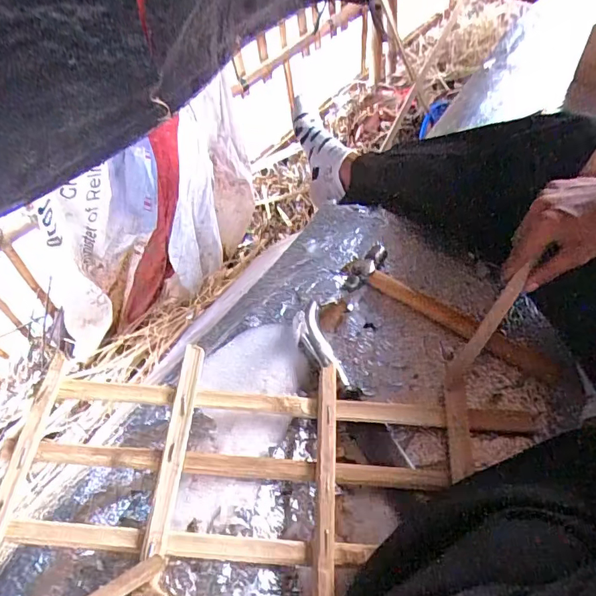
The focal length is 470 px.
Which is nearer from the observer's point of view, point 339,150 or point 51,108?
point 51,108

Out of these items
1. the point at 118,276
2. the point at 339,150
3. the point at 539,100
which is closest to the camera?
the point at 339,150

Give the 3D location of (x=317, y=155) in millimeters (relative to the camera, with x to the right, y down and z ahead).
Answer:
(34, -255, 844)

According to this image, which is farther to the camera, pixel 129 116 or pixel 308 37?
pixel 308 37

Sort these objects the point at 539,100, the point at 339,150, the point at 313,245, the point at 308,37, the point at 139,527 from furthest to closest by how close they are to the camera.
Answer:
the point at 308,37 → the point at 539,100 → the point at 339,150 → the point at 313,245 → the point at 139,527

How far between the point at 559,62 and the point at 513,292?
2.547ft

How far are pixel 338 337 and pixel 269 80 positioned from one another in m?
1.058

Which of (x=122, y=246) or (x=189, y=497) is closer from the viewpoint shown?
(x=189, y=497)

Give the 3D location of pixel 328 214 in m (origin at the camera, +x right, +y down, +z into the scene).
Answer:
(0.046, -0.125, 0.705)

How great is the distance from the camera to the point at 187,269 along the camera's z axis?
1.176 m

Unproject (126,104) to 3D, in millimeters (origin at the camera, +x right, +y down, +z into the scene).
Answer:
(-294, -332, 809)

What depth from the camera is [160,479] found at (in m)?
0.440

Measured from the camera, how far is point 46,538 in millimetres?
416

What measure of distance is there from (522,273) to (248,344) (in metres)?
0.315

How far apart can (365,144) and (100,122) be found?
3.030ft

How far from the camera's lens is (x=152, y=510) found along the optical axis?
42.7 centimetres

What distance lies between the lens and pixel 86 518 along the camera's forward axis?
0.457m

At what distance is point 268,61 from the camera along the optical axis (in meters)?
1.288

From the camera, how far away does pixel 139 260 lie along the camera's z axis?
112.0cm

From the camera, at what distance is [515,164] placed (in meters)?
0.600

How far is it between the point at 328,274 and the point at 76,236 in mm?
613

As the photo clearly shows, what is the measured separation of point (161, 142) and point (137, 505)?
28.32 inches

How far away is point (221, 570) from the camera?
415 mm
